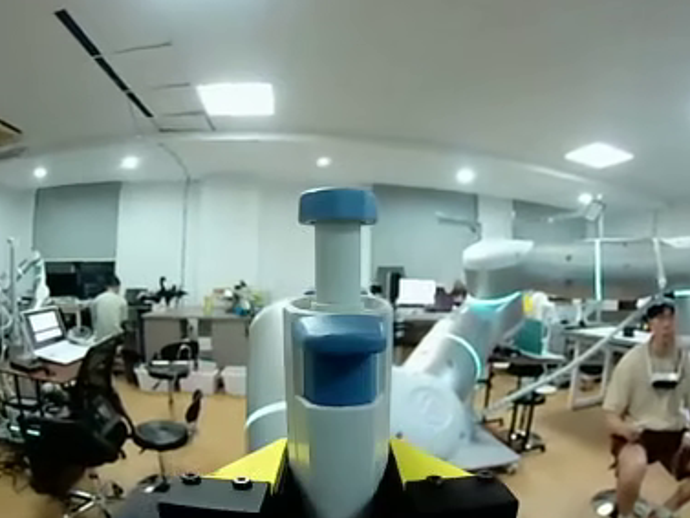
- depth to point (161,339): 11.8 ft.
- point (522,376) range from camera: 8.6 ft.
- point (138,149) observed depth: 12.0 ft.
